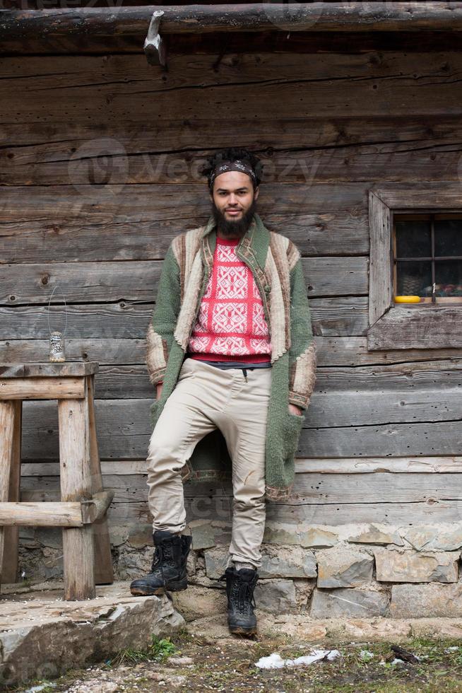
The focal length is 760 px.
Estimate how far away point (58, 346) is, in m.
4.055
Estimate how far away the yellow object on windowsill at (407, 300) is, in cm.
437.5
